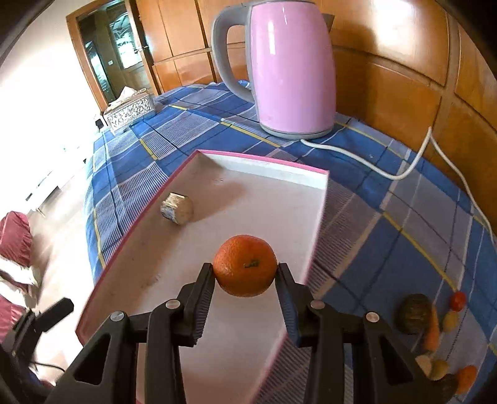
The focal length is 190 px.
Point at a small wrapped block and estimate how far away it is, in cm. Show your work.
Location: (176, 212)
Edges: (163, 200), (192, 215)
Apparent size = √((192 - 163)² + (215 - 200)²) = 33 px
Real size ≈ 3.7 cm
Depth = focal length × real size / apparent size = 190 × 3.7 / 33 = 21.3 cm
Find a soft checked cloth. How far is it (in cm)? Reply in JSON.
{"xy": [388, 224], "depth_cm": 17.9}
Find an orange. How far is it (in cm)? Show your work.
Location: (245, 269)
Edges: (213, 258), (275, 274)
Apparent size = √((275 - 213)² + (274 - 258)²) = 64 px
Real size ≈ 3.8 cm
Depth = focal length × real size / apparent size = 190 × 3.8 / 64 = 11.3 cm
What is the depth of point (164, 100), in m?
0.612
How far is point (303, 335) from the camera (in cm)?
6.4
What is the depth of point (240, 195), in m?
0.230
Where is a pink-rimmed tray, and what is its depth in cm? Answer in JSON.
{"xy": [314, 248], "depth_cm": 14.9}
